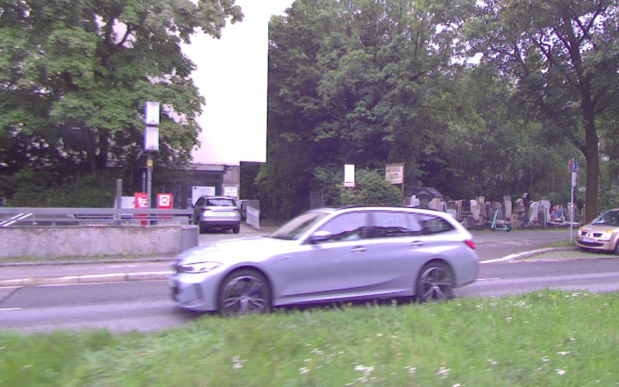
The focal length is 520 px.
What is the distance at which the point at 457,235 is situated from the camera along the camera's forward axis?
7745mm

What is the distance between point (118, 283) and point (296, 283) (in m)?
4.66

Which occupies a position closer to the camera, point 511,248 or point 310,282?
point 310,282

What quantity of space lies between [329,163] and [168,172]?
1002 centimetres

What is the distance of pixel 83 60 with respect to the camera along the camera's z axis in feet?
58.1

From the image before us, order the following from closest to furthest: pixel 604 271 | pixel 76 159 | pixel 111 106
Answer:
pixel 604 271 < pixel 111 106 < pixel 76 159

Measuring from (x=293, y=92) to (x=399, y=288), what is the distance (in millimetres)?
27555

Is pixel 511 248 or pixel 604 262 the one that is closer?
pixel 604 262

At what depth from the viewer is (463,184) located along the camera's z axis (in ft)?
125

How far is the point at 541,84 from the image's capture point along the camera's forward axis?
18.9 m

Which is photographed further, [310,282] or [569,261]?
[569,261]

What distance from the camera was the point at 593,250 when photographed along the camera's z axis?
1645 cm

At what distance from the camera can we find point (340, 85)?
88.2ft

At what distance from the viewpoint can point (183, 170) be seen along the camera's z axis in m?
23.4

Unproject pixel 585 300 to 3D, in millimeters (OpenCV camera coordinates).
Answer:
(3383, 1255, 6038)

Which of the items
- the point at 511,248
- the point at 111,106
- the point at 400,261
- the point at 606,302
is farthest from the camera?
the point at 111,106

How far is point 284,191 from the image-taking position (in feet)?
137

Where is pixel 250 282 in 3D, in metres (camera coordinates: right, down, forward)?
(-0.74, 1.10, 6.68)

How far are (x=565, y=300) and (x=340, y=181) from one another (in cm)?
1833

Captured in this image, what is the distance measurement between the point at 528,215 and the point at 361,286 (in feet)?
84.3

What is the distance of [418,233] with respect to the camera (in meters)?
7.47

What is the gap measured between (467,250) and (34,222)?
10254 mm

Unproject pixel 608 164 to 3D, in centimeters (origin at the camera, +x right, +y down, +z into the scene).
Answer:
(2358, -215, 3880)
